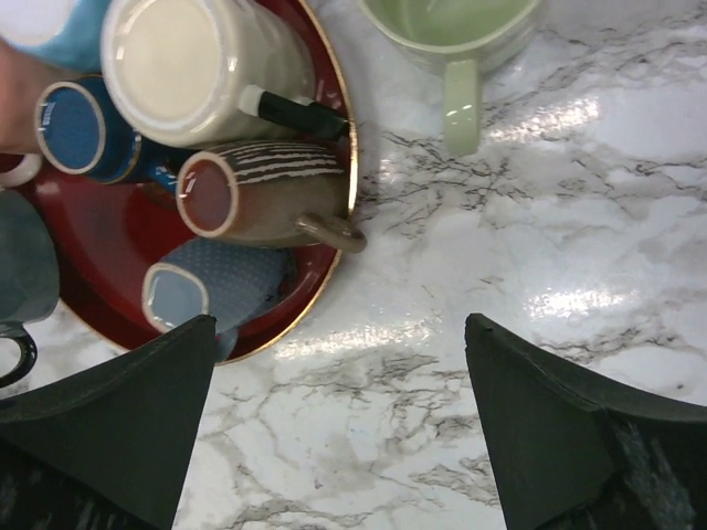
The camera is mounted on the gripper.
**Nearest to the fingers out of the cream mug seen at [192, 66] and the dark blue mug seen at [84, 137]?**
cream mug

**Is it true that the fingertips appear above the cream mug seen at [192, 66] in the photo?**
no

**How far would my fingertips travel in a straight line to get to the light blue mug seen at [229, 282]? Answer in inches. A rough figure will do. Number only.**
5

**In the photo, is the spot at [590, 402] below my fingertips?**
yes

